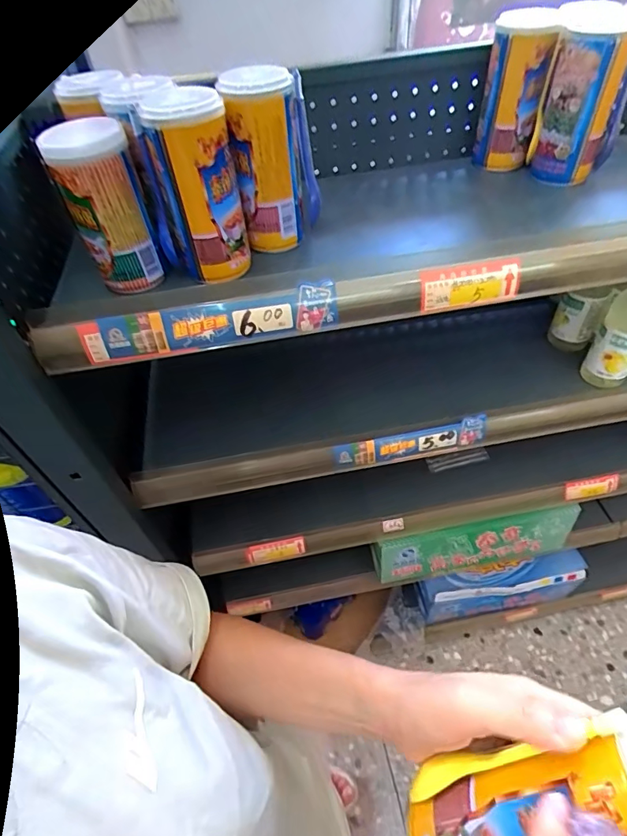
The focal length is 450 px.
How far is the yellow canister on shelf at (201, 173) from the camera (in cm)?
38.4
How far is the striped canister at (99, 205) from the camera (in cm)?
39.0
